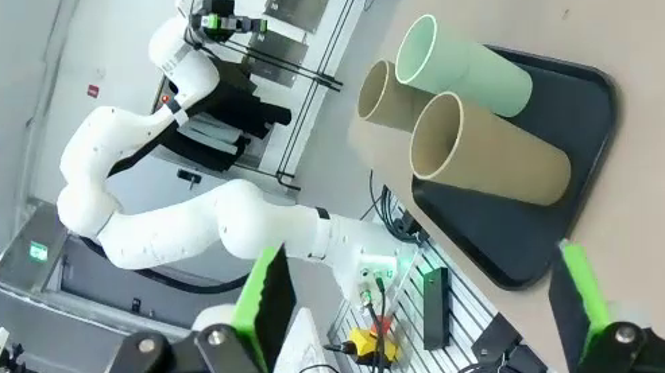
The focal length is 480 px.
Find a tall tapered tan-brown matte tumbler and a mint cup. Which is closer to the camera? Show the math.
Tall tapered tan-brown matte tumbler: pixel (466, 147), depth ≈ 41.9 cm
Mint cup: pixel (436, 59), depth ≈ 52.3 cm
Comparison: 41.9 < 52.3
Closer to the camera: tall tapered tan-brown matte tumbler
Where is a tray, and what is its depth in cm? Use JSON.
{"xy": [507, 234], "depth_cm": 54.9}
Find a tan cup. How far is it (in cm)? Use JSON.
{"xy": [387, 103], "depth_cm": 60.4}
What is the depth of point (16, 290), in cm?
274.0
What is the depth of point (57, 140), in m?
3.922
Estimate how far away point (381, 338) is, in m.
0.897
